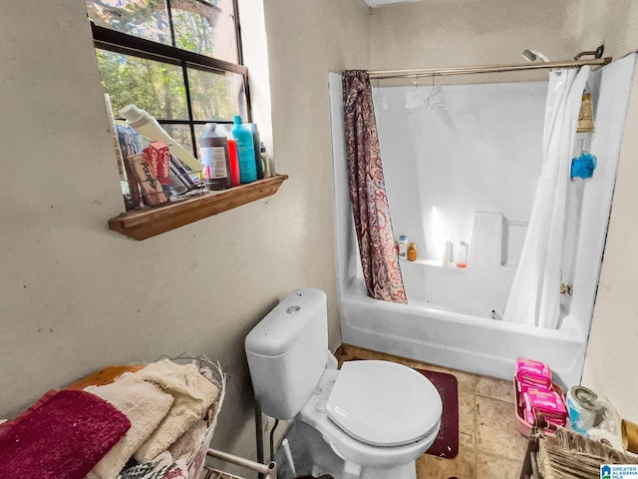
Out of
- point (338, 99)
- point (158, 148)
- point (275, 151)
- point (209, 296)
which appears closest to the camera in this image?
point (158, 148)

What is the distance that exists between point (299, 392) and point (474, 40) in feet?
7.82

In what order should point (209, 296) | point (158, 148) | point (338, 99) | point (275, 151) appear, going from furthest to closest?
point (338, 99)
point (275, 151)
point (209, 296)
point (158, 148)

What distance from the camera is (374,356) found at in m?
2.38

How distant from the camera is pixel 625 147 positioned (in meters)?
1.61

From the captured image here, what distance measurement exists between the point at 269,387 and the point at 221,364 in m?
0.19

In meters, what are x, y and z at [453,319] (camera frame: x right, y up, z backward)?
(0.79, -0.48, -2.15)

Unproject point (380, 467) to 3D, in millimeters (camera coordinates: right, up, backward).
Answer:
(217, -807, -1288)

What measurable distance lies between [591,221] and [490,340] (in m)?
0.83

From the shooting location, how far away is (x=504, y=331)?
2.07 meters

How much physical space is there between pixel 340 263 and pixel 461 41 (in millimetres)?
1668

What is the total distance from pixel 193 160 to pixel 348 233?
1.43 meters

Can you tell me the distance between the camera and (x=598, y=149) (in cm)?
185

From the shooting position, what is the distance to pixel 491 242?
8.82 feet

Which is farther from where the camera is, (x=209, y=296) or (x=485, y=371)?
(x=485, y=371)

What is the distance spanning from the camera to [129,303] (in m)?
0.95

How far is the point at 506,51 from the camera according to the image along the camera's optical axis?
7.63ft

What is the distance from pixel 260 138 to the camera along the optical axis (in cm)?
149

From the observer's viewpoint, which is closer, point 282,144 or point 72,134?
point 72,134

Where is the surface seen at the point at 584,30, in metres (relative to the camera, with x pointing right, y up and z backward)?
(1.53, 1.20, -2.09)

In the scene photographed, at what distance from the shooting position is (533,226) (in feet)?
6.79

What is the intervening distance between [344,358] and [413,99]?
169cm

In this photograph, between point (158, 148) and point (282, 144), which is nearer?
point (158, 148)
